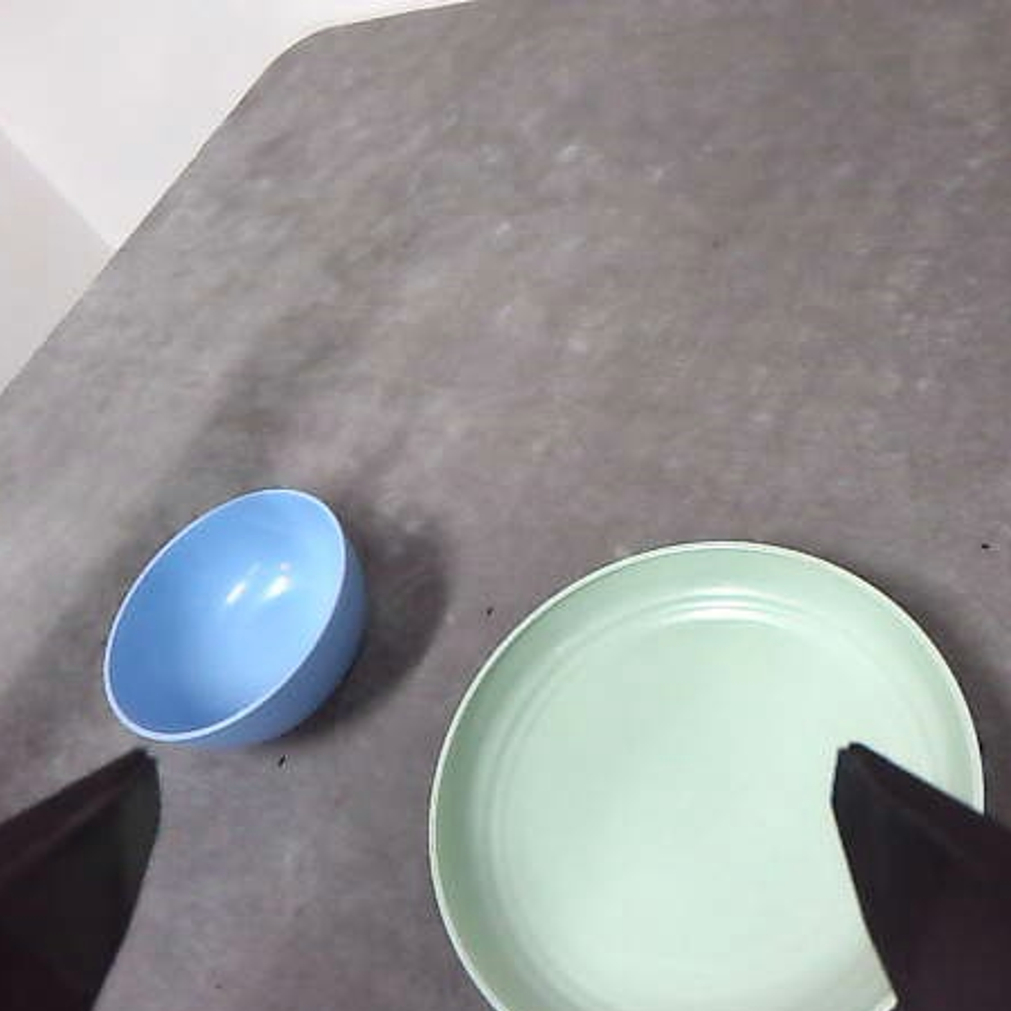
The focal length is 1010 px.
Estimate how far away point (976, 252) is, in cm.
46.8
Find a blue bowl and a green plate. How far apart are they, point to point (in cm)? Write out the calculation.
Blue bowl: at (237, 634), depth ~ 53.1 cm
Green plate: at (650, 908), depth ~ 35.9 cm
Offset across the image ~ 20.6 cm
Depth offset = 53.1 - 35.9 = 17.2 cm
Straight-line distance = sqrt(offset across the image**2 + depth offset**2) = sqrt(20.6**2 + 17.2**2) = 26.8 cm
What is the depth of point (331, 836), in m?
0.44
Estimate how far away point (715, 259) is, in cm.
54.2
